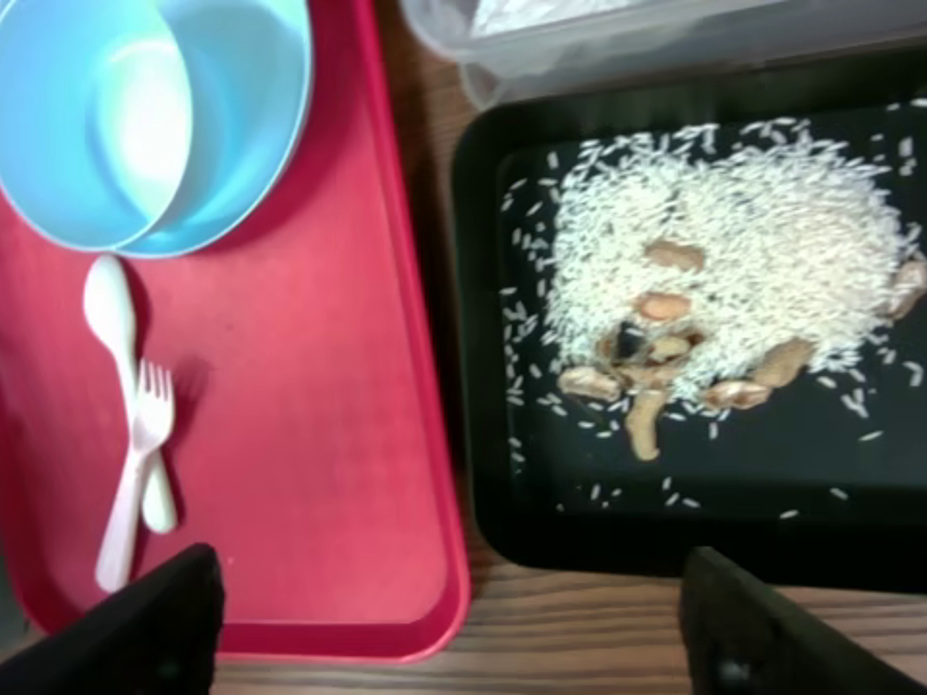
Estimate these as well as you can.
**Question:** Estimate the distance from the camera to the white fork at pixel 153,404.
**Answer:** 33.7 cm

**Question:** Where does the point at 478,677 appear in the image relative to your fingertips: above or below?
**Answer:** below

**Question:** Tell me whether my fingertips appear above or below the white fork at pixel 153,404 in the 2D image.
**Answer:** below

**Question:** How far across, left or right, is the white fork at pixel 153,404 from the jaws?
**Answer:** left by 16.1 cm

